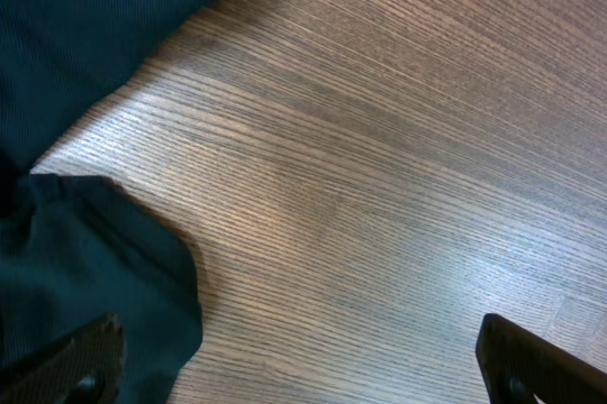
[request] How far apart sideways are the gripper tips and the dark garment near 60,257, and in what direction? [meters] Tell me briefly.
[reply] Probably 0.092 m to the left.
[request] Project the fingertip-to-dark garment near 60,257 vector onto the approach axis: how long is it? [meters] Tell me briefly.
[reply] The dark garment near 60,257 is 0.042 m ahead.
